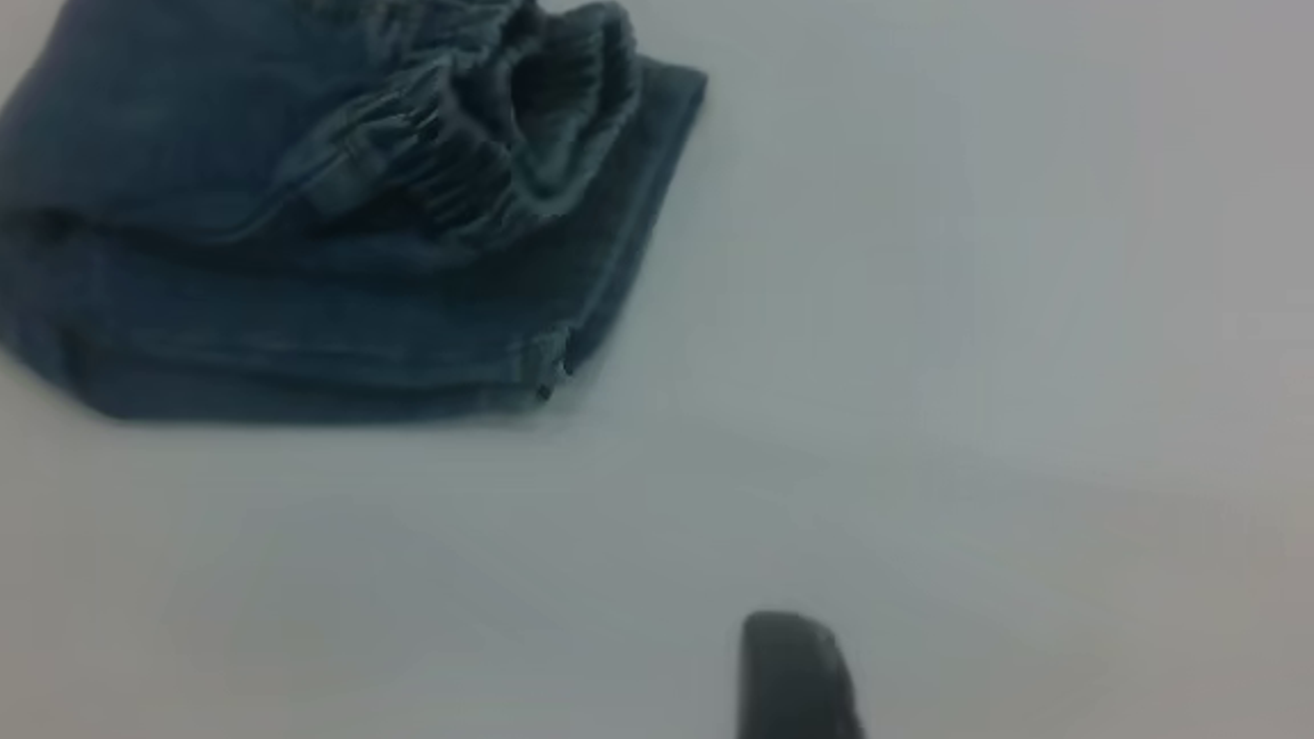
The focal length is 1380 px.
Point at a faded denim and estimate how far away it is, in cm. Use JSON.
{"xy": [302, 174], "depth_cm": 49.9}
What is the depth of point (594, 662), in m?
0.466
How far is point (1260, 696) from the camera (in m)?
0.456
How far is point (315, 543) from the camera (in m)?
0.494
